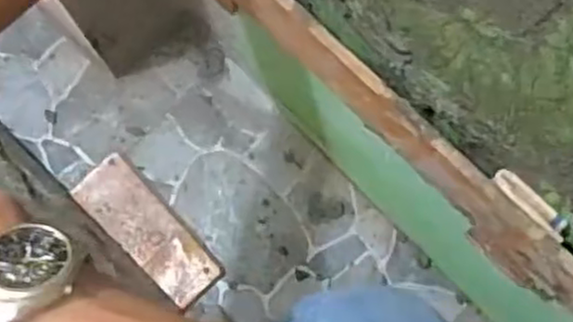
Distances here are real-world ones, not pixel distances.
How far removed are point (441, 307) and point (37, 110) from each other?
1.661ft

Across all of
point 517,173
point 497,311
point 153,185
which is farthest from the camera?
point 153,185

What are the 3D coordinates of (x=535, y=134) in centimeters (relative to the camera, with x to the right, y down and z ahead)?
(13.7, -1.5, 39.2)

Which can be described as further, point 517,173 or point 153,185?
point 153,185

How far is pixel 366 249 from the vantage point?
774mm

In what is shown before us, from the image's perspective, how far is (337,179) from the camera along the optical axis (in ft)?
2.593

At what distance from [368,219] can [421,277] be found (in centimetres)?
8.3

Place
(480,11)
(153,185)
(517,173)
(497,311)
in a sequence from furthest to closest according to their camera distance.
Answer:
(153,185) > (497,311) > (517,173) > (480,11)

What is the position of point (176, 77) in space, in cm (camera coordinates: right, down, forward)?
(-12.8, -9.8, 83.1)

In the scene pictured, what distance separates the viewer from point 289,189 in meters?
0.797

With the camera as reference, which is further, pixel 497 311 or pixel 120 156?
pixel 120 156

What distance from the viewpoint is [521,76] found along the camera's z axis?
0.361m

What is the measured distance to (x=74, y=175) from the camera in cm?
80.7

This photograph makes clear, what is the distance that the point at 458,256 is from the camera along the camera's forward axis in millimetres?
744

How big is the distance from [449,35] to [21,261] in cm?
24.9

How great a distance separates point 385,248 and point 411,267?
0.112 ft

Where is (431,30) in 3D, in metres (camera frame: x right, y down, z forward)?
(0.083, -0.075, 0.408)

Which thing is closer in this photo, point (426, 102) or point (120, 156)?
point (426, 102)

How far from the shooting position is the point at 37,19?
33.52 inches

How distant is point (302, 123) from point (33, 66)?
330mm

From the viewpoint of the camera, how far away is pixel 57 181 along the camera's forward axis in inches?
31.52

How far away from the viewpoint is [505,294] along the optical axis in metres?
0.722

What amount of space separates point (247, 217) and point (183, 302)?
115 millimetres
